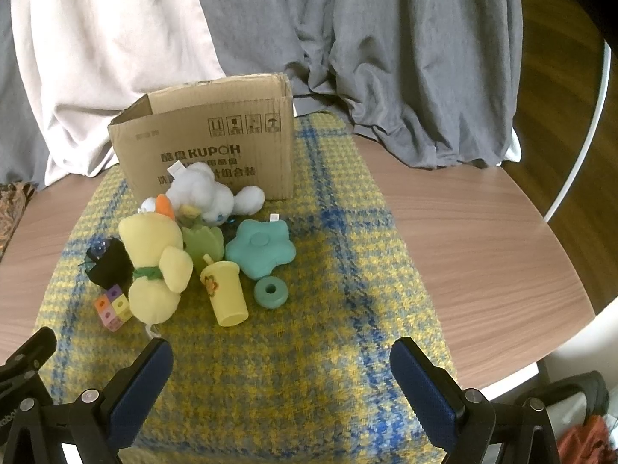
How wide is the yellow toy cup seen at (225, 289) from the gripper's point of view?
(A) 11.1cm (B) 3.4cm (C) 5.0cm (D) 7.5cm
B
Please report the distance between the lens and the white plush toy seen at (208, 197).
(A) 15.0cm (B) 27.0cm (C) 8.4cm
B
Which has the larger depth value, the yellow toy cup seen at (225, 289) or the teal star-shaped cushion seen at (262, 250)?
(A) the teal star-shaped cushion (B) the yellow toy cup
A
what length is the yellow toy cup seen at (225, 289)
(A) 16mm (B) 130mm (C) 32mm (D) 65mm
D
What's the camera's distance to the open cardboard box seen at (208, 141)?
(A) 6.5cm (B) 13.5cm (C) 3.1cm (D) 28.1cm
D
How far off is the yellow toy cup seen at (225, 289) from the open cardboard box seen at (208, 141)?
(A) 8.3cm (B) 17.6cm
B
